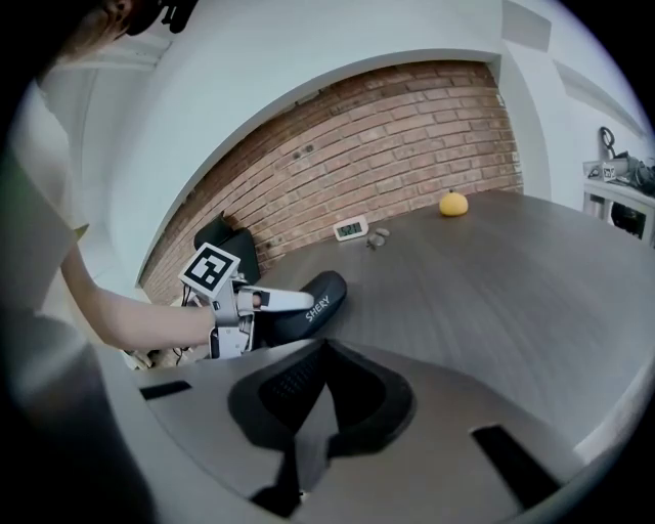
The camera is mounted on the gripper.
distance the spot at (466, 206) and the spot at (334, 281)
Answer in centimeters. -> 51 cm
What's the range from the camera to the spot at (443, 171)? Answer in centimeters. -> 55 cm
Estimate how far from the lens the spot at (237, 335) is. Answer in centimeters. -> 17 cm
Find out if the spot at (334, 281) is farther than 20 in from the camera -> nope
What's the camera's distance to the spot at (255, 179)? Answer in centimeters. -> 73 cm
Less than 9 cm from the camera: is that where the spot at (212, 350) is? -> nope
